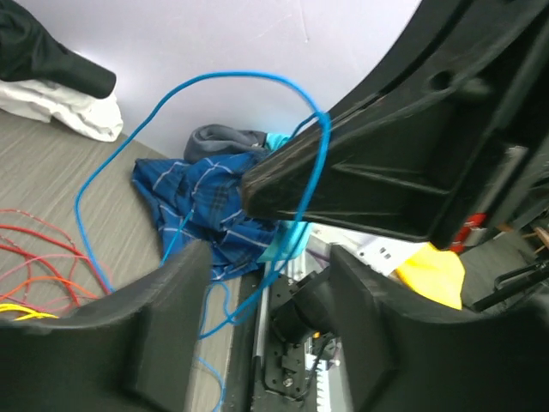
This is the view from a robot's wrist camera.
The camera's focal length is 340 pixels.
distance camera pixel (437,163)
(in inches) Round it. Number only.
5
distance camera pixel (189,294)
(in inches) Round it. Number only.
4
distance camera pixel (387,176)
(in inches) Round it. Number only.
5
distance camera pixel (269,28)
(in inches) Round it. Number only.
21
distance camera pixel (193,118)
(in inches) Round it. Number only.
25
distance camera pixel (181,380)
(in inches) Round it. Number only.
4
